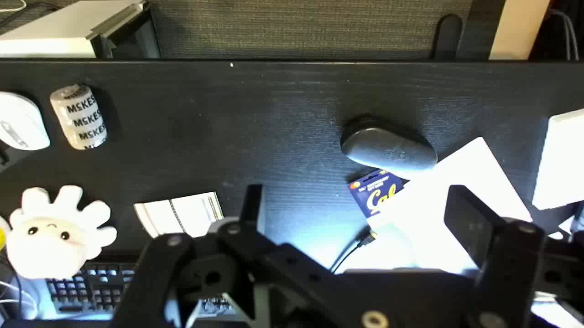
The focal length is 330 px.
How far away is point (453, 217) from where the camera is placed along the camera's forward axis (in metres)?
0.15

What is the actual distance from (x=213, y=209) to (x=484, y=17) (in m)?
1.16

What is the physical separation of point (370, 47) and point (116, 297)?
109.0cm

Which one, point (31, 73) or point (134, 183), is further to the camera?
point (134, 183)

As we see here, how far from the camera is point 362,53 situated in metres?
1.23

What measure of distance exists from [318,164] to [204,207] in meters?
0.22

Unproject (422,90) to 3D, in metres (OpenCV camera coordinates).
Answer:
(0.200, -0.116, 0.521)

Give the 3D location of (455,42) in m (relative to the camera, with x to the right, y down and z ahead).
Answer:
(0.587, -0.450, 1.220)

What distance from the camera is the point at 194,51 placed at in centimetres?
119.4

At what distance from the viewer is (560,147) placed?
600 mm

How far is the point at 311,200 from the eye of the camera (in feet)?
2.08

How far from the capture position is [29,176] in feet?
1.82

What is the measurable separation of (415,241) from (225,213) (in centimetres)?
41.2

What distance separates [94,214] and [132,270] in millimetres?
151

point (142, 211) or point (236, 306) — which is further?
point (142, 211)

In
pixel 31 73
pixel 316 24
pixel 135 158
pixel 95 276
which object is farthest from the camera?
pixel 316 24

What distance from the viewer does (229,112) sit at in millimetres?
517

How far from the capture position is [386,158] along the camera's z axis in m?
0.54

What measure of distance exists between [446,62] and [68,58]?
535mm

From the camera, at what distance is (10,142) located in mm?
494

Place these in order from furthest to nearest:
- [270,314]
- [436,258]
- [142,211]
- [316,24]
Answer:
[316,24] → [436,258] → [142,211] → [270,314]

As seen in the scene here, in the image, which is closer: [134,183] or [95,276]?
[134,183]

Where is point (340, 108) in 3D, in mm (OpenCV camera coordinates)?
(73, -90, 528)
